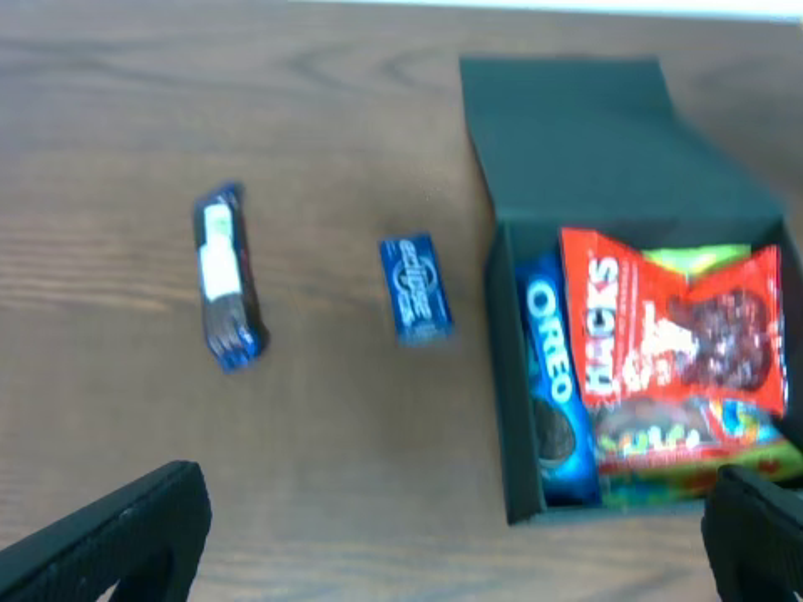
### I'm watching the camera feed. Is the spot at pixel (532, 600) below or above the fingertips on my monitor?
The spot at pixel (532, 600) appears below the fingertips in the frame.

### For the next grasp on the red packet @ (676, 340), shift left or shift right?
Right.

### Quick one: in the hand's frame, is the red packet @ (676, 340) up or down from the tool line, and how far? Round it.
Move the gripper 10 centimeters down.

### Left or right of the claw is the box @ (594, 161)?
The box @ (594, 161)? right.

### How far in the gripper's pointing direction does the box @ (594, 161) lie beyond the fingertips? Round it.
Around 35 centimeters forward.

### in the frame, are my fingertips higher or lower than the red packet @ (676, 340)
In the frame, the fingertips appear lower than the red packet @ (676, 340).

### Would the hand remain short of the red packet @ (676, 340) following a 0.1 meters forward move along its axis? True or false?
True

